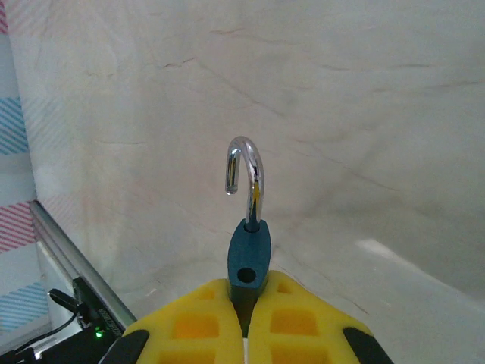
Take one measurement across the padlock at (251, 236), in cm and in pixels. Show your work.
Actual span: about 1.0 cm
Edge pixels: (232, 237), (269, 236)
Apparent span = sqrt((269 - 232)^2 + (237 - 236)^2) = 37 px
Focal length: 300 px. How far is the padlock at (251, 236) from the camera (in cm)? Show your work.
Depth = focal length * actual span / apparent span = 300 * 1.0 / 37 = 8.1 cm
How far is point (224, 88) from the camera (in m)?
0.139
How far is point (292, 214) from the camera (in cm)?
12.8
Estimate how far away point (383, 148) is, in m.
0.097
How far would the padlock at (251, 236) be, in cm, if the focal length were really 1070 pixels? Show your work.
Depth = focal length * actual span / apparent span = 1070 * 1.0 / 37 = 28.9 cm
